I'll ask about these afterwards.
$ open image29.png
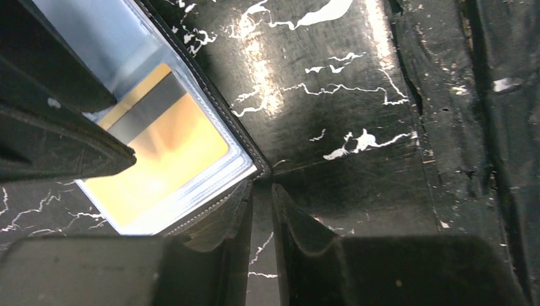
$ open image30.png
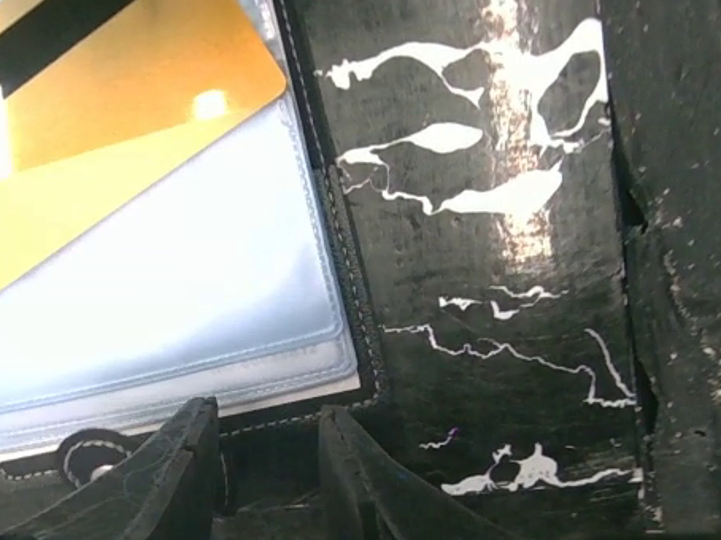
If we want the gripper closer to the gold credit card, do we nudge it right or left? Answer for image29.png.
left

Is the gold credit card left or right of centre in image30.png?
left

